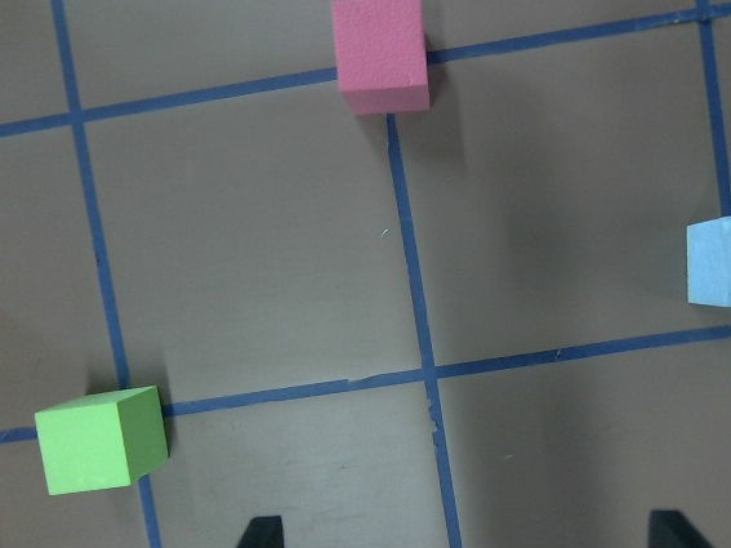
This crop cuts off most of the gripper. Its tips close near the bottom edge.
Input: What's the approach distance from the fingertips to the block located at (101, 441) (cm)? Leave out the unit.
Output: 25.4
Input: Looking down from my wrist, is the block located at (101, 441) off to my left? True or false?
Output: true
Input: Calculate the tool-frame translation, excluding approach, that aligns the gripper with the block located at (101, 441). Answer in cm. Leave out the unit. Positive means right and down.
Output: -23.6, 6.3
